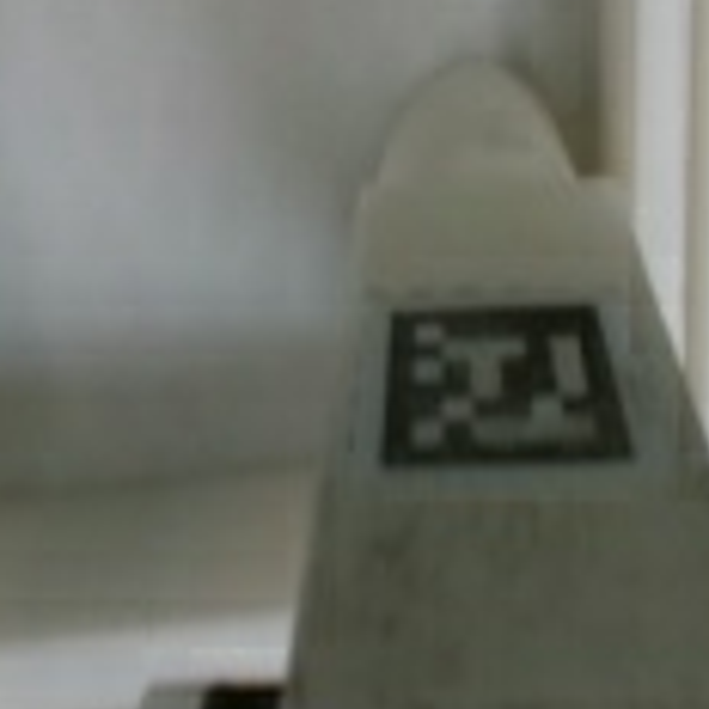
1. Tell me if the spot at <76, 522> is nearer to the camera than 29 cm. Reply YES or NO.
YES
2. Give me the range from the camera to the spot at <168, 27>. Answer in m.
0.142
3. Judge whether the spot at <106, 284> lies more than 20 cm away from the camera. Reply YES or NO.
NO
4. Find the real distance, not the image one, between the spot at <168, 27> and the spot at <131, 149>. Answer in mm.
12
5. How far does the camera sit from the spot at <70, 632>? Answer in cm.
13.4
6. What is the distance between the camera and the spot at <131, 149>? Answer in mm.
146
